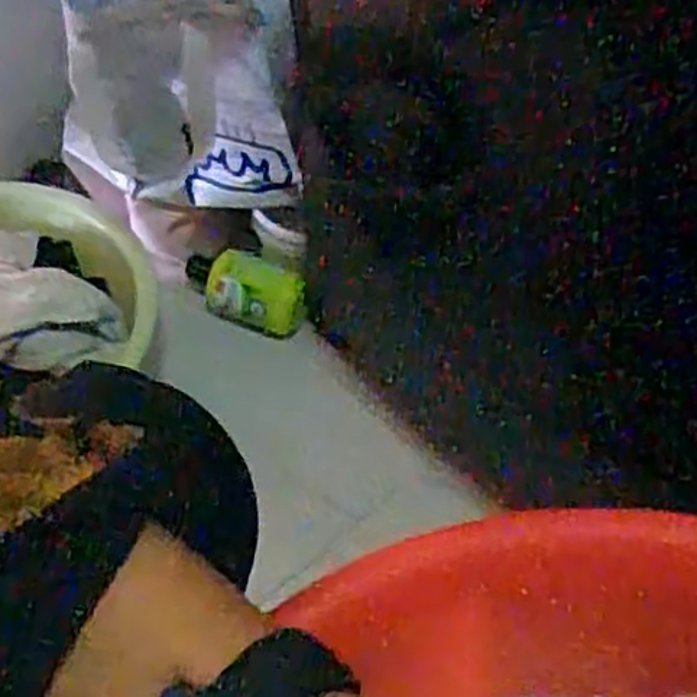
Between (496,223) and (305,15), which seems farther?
(496,223)

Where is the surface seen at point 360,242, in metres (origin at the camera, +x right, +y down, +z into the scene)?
(0.012, -0.110, 0.996)

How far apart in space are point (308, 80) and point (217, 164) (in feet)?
0.543

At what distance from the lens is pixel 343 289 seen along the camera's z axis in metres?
1.041

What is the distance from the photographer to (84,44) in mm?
873

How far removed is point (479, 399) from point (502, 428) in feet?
0.134

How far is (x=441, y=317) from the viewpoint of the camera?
101.7 cm

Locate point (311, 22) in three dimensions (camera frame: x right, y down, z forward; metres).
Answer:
(-0.031, -0.274, 0.800)

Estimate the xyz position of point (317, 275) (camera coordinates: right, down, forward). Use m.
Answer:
(-0.034, -0.079, 1.038)

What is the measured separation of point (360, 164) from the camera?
3.029 feet

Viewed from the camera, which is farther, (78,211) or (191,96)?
(78,211)

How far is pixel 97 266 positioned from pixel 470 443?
1.488ft

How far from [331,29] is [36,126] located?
38.2 cm

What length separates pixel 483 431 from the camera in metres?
1.067

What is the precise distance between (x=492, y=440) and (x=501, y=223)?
26.2 centimetres

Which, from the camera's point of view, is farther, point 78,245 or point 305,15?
point 78,245

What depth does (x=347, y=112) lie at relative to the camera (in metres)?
0.869

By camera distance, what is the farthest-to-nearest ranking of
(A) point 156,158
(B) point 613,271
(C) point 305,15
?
(A) point 156,158 > (B) point 613,271 > (C) point 305,15

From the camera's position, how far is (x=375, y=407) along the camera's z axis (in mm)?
1111

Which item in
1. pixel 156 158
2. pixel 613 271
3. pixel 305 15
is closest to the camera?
pixel 305 15

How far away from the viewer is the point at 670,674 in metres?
0.485

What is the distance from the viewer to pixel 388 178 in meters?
0.922

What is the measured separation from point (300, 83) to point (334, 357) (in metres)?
0.352
